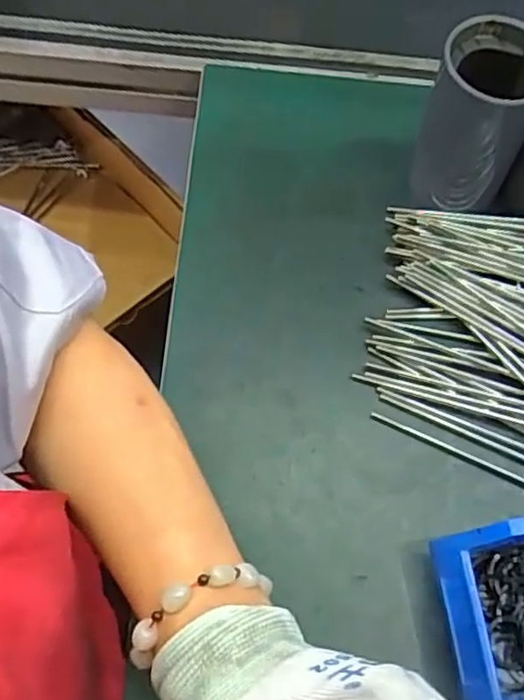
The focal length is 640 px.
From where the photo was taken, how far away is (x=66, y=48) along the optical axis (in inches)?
23.71

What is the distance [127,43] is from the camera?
1.980 feet

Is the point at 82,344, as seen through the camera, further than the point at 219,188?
No

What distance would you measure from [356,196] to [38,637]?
1.288 feet

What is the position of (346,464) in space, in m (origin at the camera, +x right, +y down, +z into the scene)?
(0.060, 0.079, 0.436)

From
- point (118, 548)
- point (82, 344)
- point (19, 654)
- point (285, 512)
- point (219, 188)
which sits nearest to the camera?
point (19, 654)

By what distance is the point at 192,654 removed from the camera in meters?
0.234

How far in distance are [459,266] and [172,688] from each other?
362 millimetres

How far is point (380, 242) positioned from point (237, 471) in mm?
209

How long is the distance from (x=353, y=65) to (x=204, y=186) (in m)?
0.195

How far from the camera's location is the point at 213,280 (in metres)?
0.509

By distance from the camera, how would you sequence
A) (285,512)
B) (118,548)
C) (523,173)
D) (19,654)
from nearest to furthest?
(19,654) → (118,548) → (285,512) → (523,173)

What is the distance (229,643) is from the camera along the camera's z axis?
0.234 m

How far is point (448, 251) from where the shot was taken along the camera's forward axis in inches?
19.09

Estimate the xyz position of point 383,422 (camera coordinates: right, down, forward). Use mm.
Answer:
(87, 52, 445)

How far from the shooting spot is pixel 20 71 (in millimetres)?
629

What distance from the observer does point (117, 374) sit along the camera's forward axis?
0.330 metres

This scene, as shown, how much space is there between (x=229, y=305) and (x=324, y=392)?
104 millimetres

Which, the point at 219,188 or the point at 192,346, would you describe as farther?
the point at 219,188

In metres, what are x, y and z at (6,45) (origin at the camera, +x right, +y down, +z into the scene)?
(-0.217, -0.262, 0.606)

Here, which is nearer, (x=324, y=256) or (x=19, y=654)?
(x=19, y=654)

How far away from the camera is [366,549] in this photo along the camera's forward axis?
0.413 metres

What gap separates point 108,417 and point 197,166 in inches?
11.67
